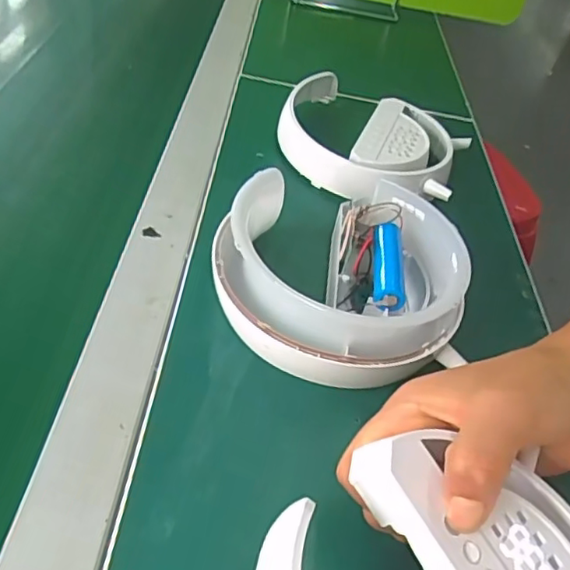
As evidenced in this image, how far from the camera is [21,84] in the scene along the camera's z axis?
124.6 centimetres

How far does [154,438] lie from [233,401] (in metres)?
0.04

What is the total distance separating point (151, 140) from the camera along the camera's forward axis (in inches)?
54.63

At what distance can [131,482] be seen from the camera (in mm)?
273

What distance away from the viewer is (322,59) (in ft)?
2.72

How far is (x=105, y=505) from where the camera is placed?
0.862 feet

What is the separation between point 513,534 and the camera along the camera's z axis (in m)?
0.23

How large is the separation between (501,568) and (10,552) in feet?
0.63

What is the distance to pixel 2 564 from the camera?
23.5 cm

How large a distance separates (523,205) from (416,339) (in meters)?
0.76

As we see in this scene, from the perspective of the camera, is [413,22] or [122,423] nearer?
[122,423]

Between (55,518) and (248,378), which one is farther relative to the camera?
(248,378)

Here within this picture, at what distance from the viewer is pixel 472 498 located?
0.22 meters

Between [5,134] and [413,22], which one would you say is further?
[5,134]

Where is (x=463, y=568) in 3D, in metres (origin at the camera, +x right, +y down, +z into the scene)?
(0.066, 0.104, 0.217)

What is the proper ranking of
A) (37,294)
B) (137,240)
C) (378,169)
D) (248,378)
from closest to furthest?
1. (248,378)
2. (137,240)
3. (378,169)
4. (37,294)

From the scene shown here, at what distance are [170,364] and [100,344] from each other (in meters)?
0.04

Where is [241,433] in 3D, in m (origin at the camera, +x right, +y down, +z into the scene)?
(-0.022, 0.075, 0.299)

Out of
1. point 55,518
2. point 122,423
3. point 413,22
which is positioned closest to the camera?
point 55,518

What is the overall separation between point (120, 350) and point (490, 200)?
33.6 centimetres

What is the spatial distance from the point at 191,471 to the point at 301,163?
278mm

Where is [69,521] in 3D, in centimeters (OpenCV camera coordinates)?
(-9.2, 10.1, 25.3)

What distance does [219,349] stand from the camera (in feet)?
1.12
